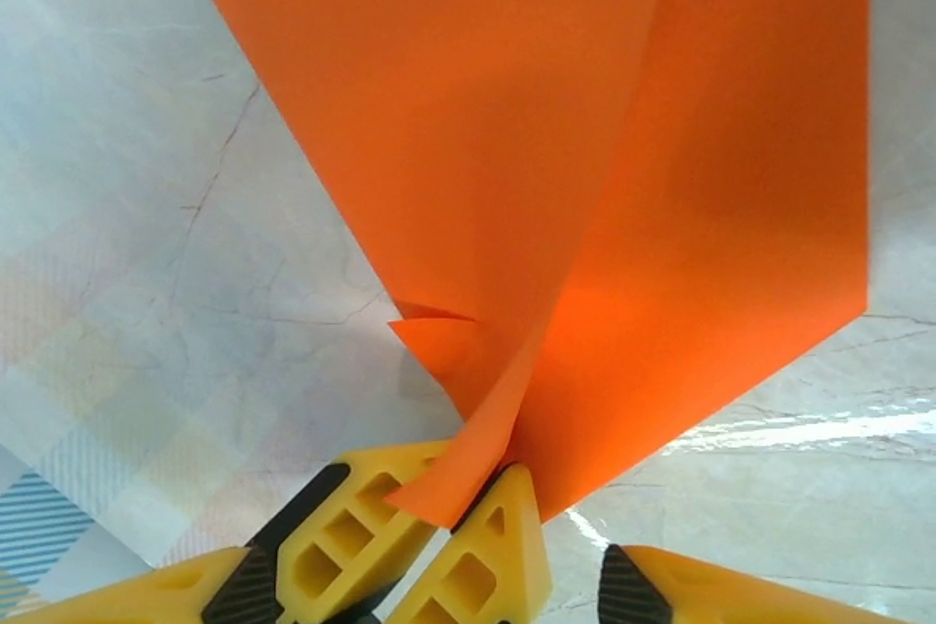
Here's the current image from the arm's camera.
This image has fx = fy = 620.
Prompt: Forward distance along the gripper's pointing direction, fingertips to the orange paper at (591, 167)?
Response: Roughly 0.042 m.

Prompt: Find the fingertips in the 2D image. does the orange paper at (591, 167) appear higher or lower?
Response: The orange paper at (591, 167) is higher in the 2D image.

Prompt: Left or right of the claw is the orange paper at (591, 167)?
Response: Should be right.

